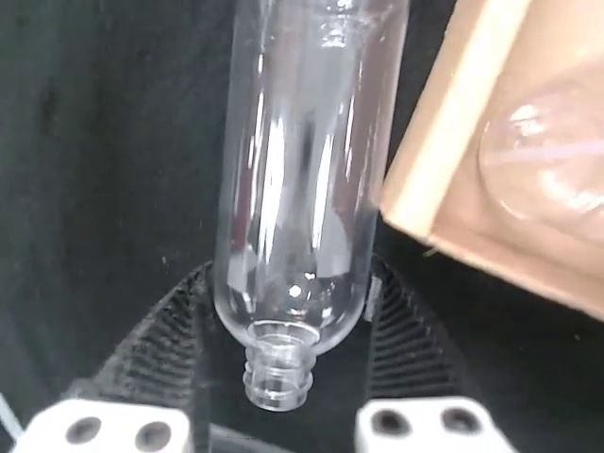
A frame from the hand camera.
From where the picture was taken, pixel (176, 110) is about 13 centimetres away.
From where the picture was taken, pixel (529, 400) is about 14 centimetres away.
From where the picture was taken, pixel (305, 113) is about 10 centimetres away.
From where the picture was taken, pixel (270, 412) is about 15 centimetres away.
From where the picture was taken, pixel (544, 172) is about 13 centimetres away.
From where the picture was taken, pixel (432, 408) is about 8 centimetres away.
